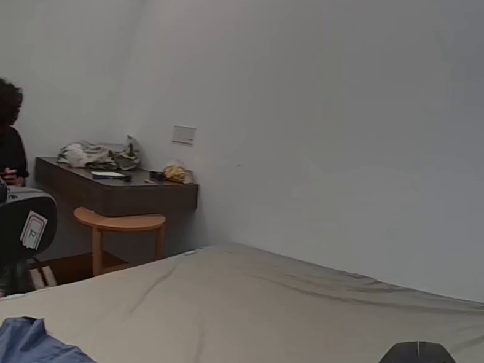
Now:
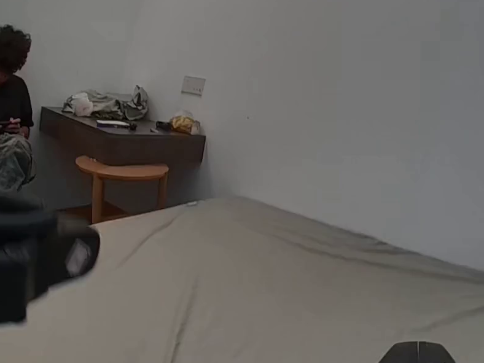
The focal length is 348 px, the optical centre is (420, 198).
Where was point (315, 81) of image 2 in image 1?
[302, 128]
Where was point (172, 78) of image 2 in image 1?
[162, 128]
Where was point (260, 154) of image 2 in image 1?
[253, 201]
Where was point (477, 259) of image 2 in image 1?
[471, 291]
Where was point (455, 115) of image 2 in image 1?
[439, 153]
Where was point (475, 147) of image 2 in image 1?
[460, 183]
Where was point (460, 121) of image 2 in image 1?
[445, 158]
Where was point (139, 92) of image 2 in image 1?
[130, 142]
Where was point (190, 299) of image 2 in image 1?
[197, 347]
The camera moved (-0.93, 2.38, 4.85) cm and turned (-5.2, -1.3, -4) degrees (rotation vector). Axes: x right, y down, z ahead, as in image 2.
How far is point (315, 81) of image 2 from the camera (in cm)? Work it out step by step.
Match in image 1: (302, 128)
Lens distortion: too large to triangulate
Estimated depth ≈ 147.4 cm
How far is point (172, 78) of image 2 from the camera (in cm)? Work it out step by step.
Match in image 1: (162, 128)
Lens distortion: too large to triangulate
Estimated depth ≈ 160.3 cm
